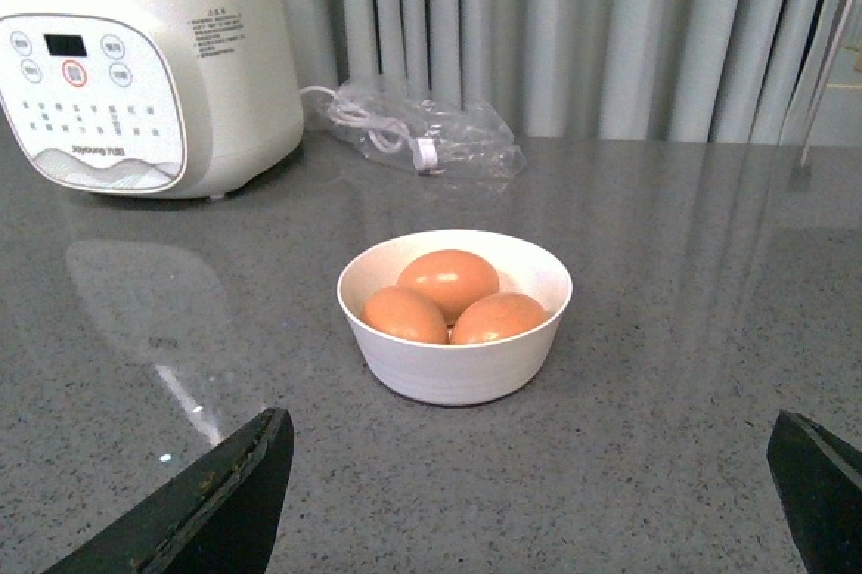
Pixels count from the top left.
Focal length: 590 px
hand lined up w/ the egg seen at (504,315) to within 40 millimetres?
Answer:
no
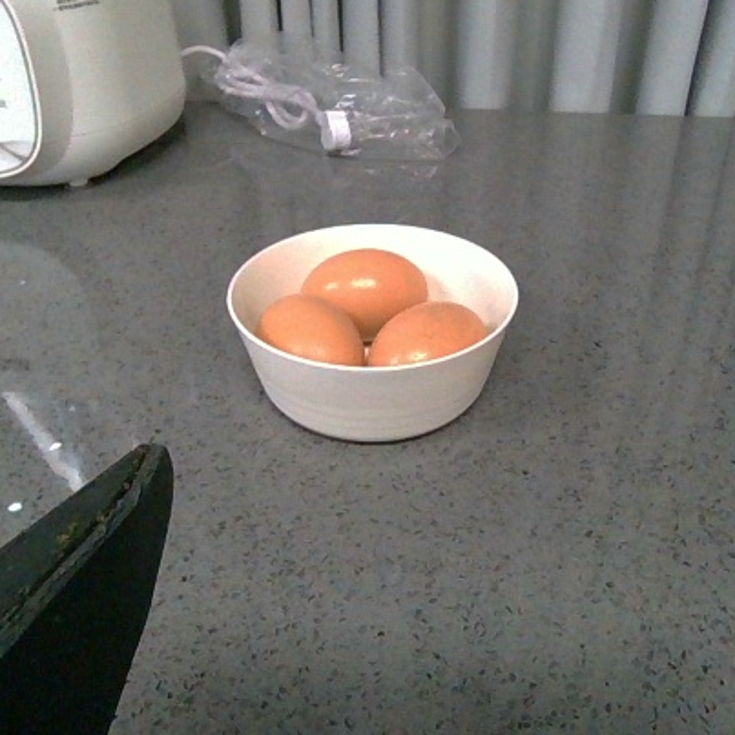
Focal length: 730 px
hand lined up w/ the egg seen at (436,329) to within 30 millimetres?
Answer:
no
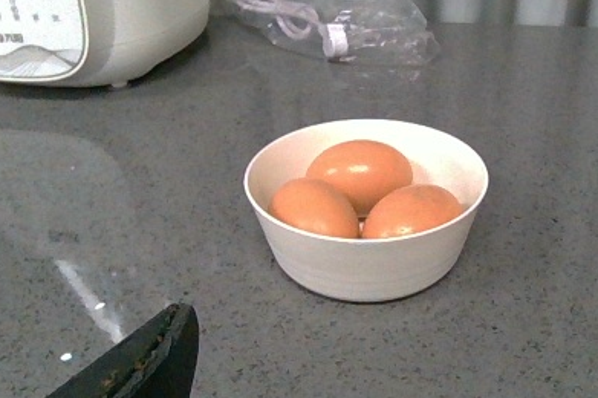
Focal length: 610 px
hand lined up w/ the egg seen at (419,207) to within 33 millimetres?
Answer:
no
